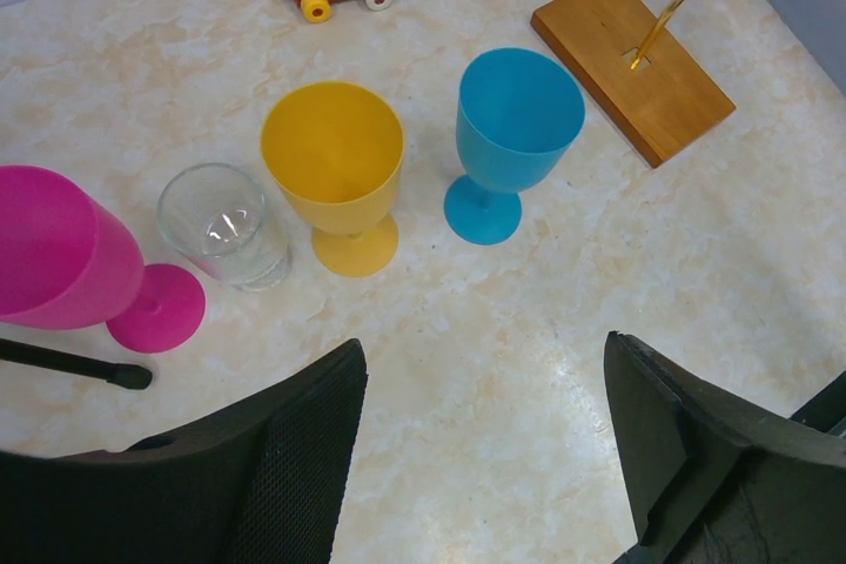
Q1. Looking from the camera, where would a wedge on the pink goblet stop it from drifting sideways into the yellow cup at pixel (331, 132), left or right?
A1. right

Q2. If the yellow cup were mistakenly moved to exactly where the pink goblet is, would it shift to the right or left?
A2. left

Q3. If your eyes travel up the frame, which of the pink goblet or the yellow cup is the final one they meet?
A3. the yellow cup

